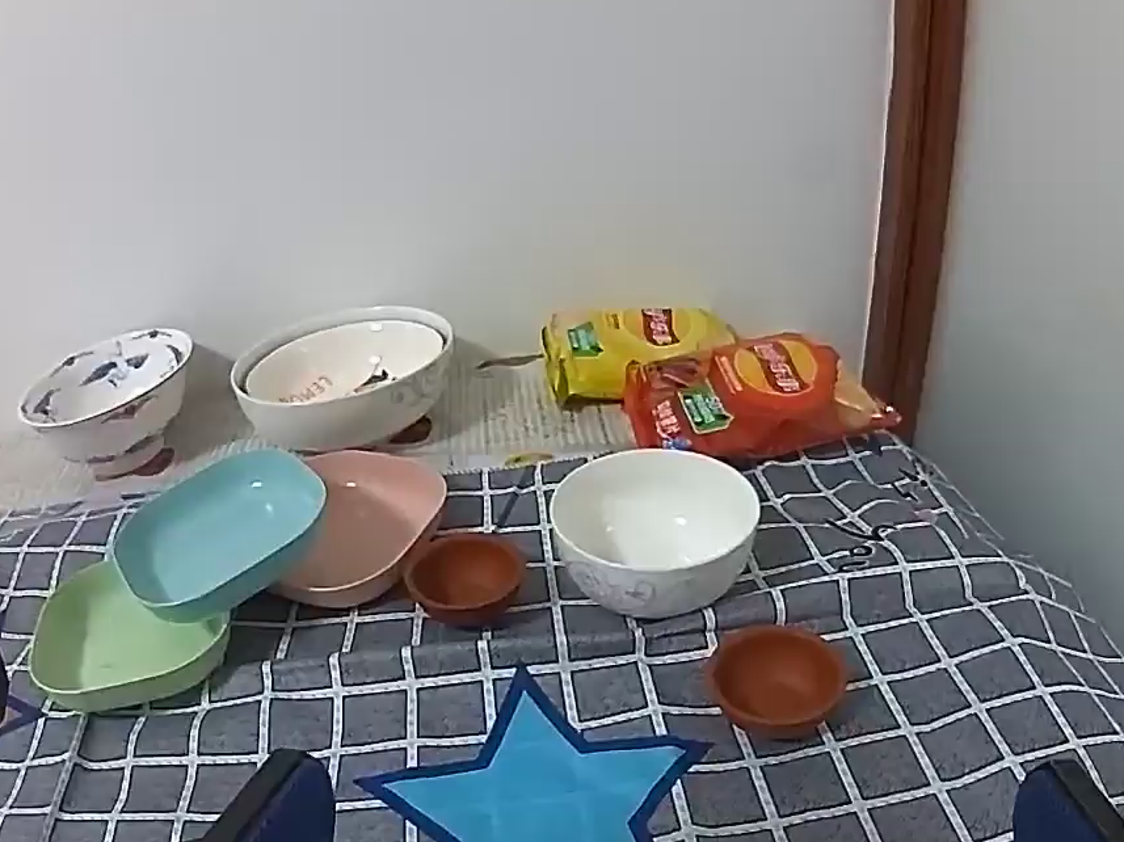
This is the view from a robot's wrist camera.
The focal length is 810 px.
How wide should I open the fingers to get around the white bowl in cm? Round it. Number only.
12
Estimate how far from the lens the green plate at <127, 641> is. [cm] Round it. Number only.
43
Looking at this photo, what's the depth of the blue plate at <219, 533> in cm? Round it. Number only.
48
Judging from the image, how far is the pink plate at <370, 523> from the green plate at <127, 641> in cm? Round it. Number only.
19
